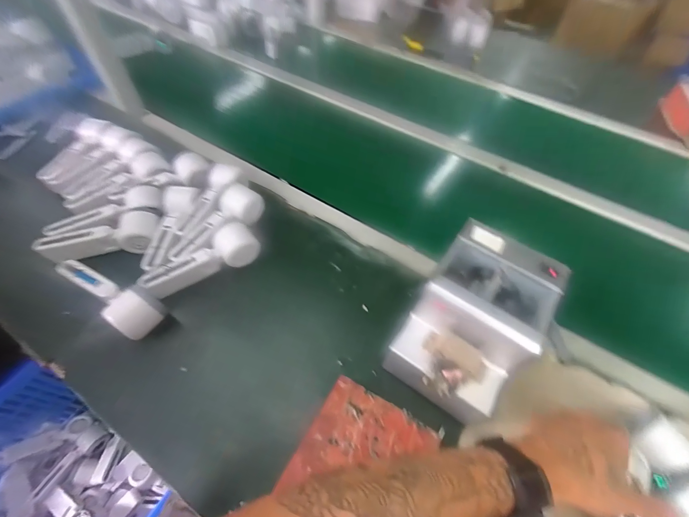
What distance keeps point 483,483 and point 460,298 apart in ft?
0.529

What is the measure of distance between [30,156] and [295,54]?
0.831 metres

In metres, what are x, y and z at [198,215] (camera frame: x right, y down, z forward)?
(-0.231, -0.067, 0.501)

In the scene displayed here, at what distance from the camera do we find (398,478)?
25.4 centimetres

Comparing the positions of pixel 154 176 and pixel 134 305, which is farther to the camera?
pixel 154 176

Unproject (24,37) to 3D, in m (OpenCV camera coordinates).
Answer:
(-0.641, -0.443, 0.635)

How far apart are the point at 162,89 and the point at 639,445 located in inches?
42.98

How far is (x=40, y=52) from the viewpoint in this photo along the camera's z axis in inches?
26.07

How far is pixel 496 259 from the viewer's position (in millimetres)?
369

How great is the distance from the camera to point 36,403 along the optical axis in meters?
0.748

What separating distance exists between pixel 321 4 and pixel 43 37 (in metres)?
0.758

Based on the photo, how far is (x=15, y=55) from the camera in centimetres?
61.7

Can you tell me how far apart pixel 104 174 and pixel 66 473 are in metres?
0.721

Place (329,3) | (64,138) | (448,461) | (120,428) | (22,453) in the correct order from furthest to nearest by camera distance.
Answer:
(329,3) > (22,453) > (64,138) > (120,428) > (448,461)

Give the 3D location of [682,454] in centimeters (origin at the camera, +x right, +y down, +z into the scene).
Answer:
(36.3, 21.0, 34.0)

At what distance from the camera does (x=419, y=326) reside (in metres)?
0.374

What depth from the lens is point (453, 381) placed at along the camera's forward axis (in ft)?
1.134

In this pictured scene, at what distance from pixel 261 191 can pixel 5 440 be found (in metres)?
0.836

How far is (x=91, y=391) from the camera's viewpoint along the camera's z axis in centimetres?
40.4

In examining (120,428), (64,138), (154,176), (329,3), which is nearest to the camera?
(120,428)

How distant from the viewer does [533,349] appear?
306mm

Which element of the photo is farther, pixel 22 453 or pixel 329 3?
pixel 329 3

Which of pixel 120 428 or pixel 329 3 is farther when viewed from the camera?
pixel 329 3
